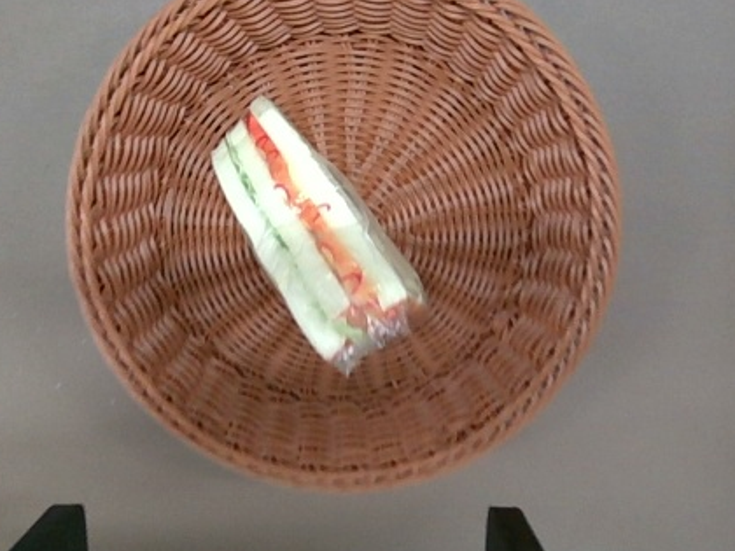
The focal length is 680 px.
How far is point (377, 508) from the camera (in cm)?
45.9
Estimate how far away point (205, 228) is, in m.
0.40
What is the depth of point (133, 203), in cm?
38.1
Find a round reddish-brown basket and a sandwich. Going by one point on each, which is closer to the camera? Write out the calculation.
Round reddish-brown basket: at (513, 343), depth ≈ 39.9 cm
Sandwich: at (312, 258), depth ≈ 30.6 cm
Comparison: 30.6 < 39.9
Closer: sandwich
